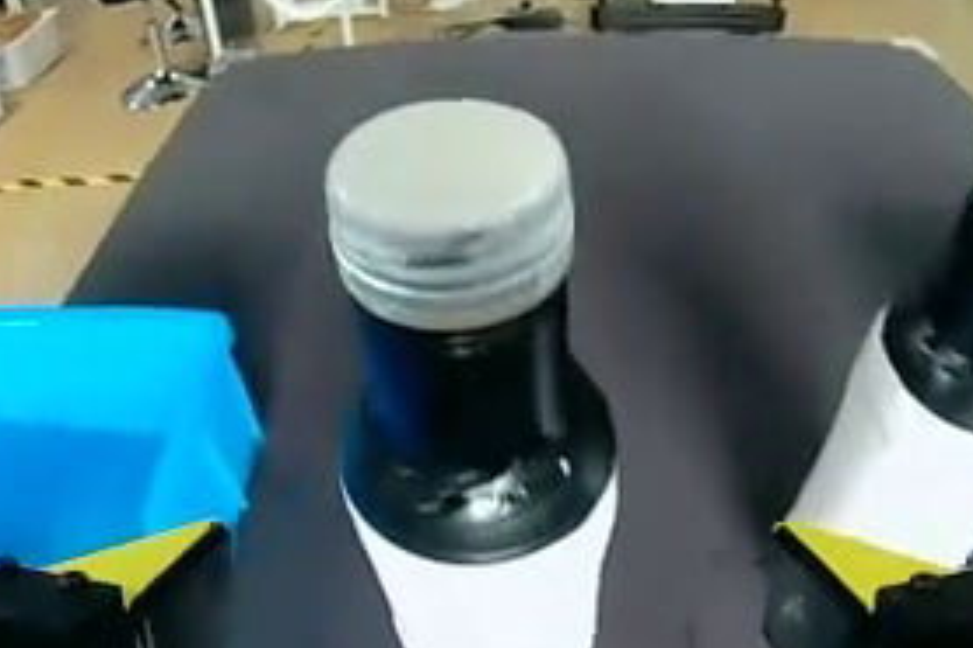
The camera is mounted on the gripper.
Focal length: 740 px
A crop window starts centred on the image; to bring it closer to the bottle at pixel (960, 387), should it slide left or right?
right
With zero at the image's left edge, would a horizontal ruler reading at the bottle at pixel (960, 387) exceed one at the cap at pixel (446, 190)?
yes
